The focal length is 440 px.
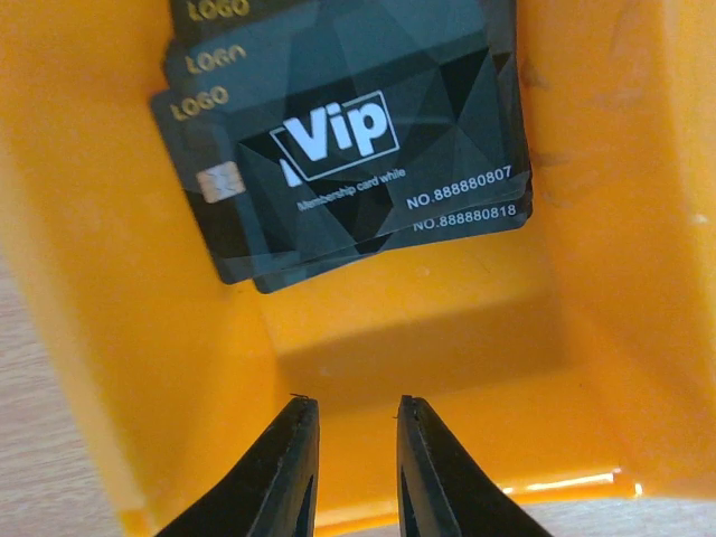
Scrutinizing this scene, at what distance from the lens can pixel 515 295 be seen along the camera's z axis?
0.472 ft

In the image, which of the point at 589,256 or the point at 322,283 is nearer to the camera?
the point at 589,256

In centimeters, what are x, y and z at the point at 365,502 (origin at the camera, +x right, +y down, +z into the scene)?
(0.3, 6.8, 12.4)

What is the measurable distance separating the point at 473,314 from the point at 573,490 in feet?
0.186

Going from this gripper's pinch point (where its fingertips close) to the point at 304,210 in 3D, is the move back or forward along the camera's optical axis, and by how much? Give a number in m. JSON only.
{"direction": "forward", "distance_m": 0.021}

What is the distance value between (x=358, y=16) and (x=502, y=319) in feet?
0.331

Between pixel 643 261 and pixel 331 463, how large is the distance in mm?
106

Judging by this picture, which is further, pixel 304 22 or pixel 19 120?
pixel 304 22

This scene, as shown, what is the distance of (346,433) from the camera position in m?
0.149

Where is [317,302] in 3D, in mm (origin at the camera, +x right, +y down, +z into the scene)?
(-13, 13, 151)

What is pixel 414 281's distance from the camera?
0.480 ft

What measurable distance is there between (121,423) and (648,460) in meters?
0.115

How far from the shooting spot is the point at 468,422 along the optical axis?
13.8 centimetres

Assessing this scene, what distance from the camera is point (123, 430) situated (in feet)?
0.281

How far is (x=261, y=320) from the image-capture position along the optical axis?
0.493 feet

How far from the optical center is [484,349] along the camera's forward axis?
149 millimetres

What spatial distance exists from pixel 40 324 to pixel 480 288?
0.119 m

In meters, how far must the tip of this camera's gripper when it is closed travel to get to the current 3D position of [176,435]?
0.041

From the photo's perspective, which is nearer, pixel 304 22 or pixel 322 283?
pixel 304 22

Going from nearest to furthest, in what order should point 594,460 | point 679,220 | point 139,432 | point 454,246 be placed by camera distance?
point 679,220
point 139,432
point 594,460
point 454,246

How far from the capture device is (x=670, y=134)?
0.206 ft

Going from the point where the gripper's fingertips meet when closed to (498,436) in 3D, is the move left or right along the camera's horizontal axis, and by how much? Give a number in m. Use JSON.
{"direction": "right", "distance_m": 0.042}

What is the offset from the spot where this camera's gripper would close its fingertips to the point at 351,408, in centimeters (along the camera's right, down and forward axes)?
(-0.2, 1.8, 6.2)

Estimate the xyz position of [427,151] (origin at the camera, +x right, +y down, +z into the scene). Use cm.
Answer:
(1.8, -2.9, 11.0)

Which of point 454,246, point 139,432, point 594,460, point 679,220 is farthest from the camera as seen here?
point 454,246

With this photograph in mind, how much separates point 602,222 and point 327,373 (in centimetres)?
10.2

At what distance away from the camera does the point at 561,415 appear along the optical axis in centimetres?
12.7
